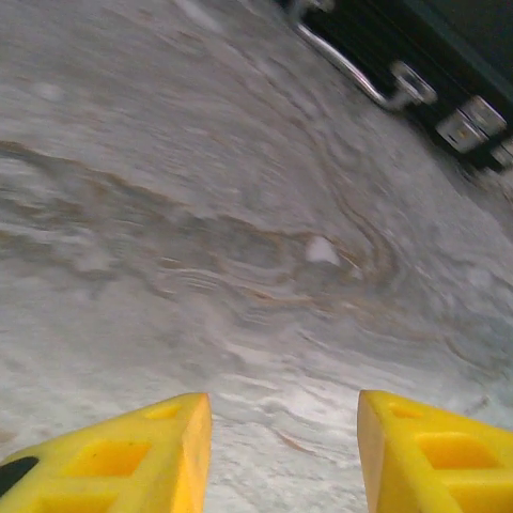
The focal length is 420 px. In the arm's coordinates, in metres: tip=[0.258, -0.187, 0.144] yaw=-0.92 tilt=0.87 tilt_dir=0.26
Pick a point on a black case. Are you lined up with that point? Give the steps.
Black case: at (481, 70)
Where the gripper would land if it went straight down: (172, 408)
Offset right in the picture ≈ 0.167 m
Offset up in the picture ≈ 0.208 m
Picture right, in the arm's axes = (cos(yaw), sin(yaw)) = (cos(-0.92), sin(-0.92)) = (0.606, -0.796)
Picture up, in the arm's axes = (-sin(yaw), cos(yaw)) = (0.796, 0.606)
Move = offset right × picture right + offset up × picture up = 0.167 × (0.606, -0.796) + 0.208 × (0.796, 0.606) = (0.267, -0.007) m
Target = tip + move = (0.258, -0.187) + (0.267, -0.007) = (0.525, -0.194) m
Length of the move = √(0.267² + (-0.007)²) = 0.267 m
Lined up (within 0.02 m)? 0.267 ≥ 0.02, so no
